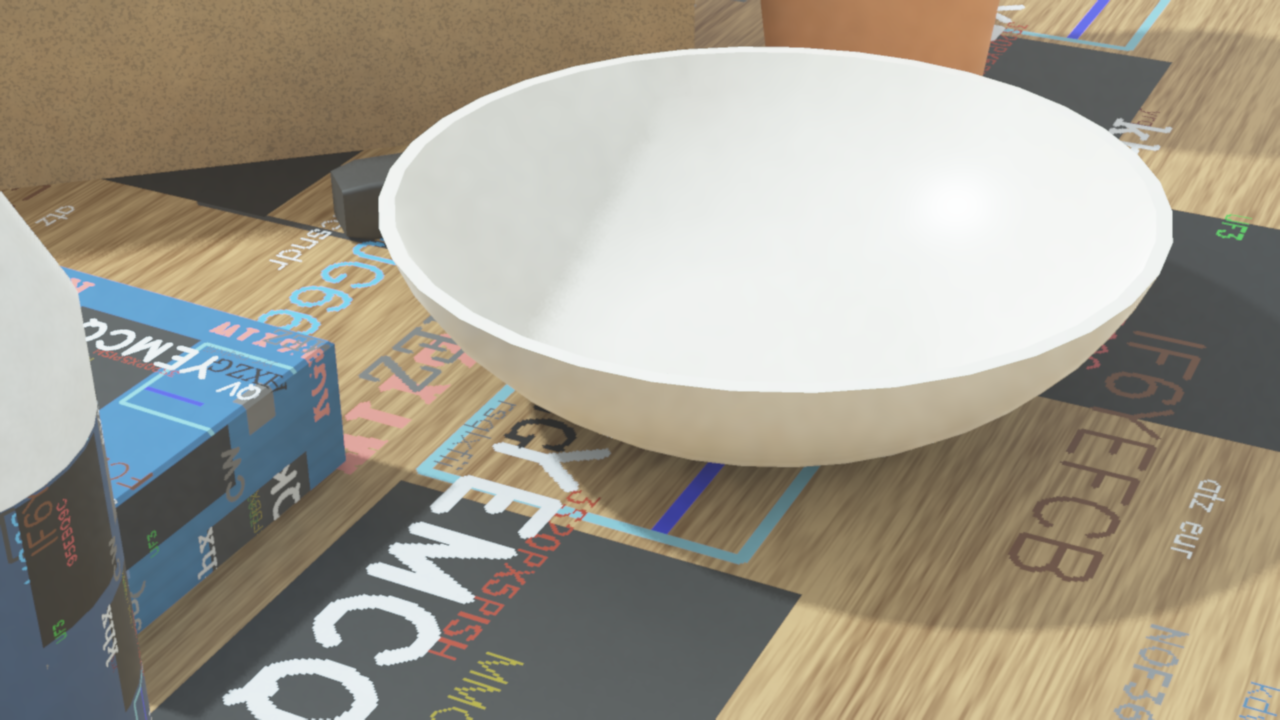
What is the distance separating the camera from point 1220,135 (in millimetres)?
501

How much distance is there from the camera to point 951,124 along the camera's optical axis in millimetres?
434

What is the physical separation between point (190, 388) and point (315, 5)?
16.1cm

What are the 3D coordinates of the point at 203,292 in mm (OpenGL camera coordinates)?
(-96, 15, -431)

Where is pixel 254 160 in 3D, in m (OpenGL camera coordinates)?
(-0.097, 0.050, -0.491)

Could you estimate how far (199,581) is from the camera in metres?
0.338

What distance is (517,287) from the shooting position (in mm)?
407

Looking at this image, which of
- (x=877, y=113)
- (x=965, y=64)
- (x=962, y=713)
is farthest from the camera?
(x=965, y=64)

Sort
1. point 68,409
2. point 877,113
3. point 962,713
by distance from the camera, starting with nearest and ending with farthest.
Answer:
point 68,409 < point 962,713 < point 877,113

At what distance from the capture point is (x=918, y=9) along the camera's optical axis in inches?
19.35

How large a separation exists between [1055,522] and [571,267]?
12.3cm

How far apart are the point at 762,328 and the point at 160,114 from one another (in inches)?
6.62

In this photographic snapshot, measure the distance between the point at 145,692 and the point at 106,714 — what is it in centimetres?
1.5

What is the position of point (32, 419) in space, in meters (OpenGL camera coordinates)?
(-0.067, -0.007, -0.217)

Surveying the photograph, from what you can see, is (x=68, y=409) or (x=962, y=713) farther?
(x=962, y=713)

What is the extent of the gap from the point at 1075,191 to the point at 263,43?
20.0cm

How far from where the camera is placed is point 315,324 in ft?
1.374

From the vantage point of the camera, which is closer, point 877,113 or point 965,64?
point 877,113

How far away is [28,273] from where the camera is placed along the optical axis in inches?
8.66

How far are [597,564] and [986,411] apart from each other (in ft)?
0.238

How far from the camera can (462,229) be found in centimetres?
40.5

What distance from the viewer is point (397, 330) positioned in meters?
0.416

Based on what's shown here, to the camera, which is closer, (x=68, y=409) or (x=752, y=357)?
(x=68, y=409)
